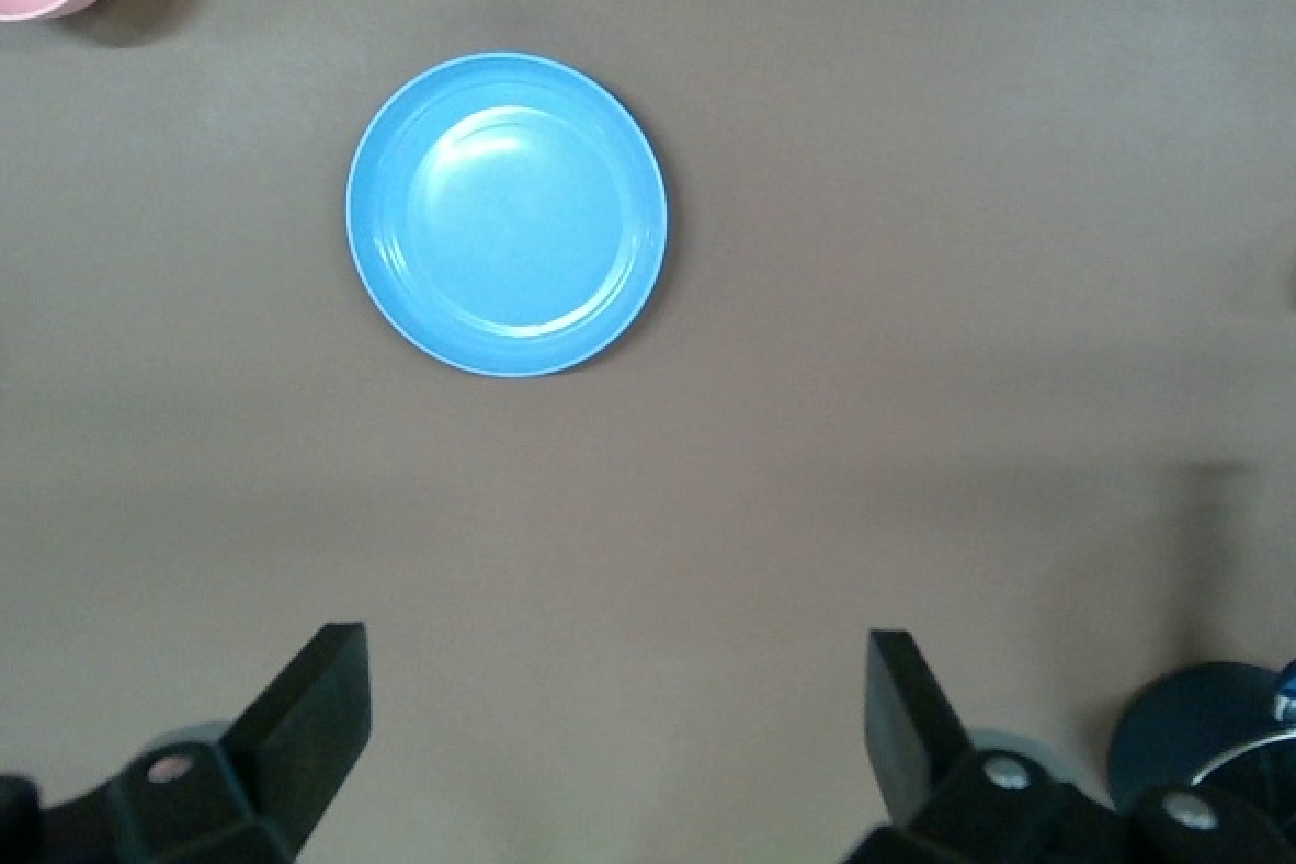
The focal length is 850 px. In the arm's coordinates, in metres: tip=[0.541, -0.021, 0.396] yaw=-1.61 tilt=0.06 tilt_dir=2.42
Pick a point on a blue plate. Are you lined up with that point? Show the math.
Blue plate: pixel (507, 194)
Spot straight below the gripper: (682, 332)
Error right in the image ≈ -0.110 m
Error up in the image ≈ 0.092 m
Image right, in the arm's axes = (cos(yaw), sin(yaw)) = (cos(-1.61), sin(-1.61)) = (-0.039, -0.999)
Image up, in the arm's axes = (-sin(yaw), cos(yaw)) = (0.999, -0.039)
Move = error right × image right + error up × image up = -0.110 × (-0.039, -0.999) + 0.092 × (0.999, -0.039) = (0.096, 0.106) m
Target = tip + move = (0.541, -0.021) + (0.096, 0.106) = (0.637, 0.085) m
Distance to move = √(0.096² + 0.106²) = 0.143 m
Lined up (within 0.02 m)? 0.143 ≥ 0.02, so no
